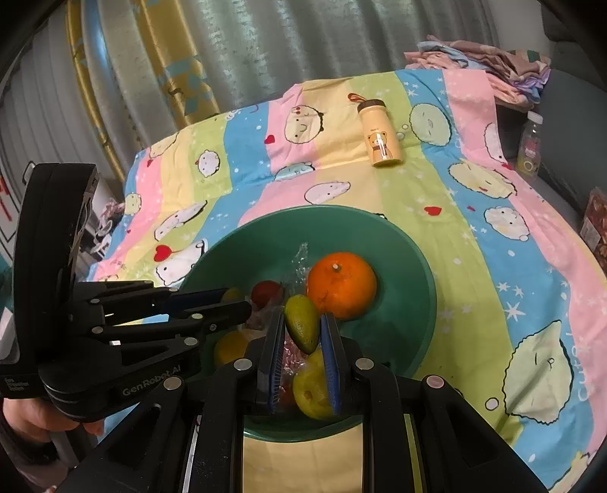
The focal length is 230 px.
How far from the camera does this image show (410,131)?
427 millimetres

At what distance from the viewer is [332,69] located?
0.728 m

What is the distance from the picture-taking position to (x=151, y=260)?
41.2 centimetres

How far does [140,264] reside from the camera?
403 millimetres

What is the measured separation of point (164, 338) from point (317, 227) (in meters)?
0.176

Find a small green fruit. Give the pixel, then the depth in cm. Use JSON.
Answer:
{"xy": [302, 328], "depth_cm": 11.1}

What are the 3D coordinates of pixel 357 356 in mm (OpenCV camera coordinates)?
(22, 38, 84)

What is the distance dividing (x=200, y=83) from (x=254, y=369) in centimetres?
115.7

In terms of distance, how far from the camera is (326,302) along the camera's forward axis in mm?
194

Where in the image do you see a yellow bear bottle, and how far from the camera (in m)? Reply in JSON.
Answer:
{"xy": [379, 138], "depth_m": 0.394}

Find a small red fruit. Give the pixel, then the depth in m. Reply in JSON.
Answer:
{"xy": [265, 290], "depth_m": 0.240}

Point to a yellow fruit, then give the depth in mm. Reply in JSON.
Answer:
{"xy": [229, 347], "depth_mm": 171}

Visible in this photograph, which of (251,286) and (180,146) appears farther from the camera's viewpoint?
(180,146)

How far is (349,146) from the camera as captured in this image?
1.586ft

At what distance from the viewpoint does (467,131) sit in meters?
0.390

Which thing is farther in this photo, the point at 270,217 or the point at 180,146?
the point at 180,146

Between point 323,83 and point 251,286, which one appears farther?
point 323,83

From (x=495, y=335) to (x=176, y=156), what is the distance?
31.39 inches

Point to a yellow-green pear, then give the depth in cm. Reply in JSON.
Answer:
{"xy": [309, 386], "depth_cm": 13.5}

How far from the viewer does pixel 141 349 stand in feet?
0.279

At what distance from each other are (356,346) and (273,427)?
8.2 cm

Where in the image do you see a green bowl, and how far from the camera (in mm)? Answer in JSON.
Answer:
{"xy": [413, 265], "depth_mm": 162}

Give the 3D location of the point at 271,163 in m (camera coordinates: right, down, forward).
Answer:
(-0.074, -0.236, 0.538)
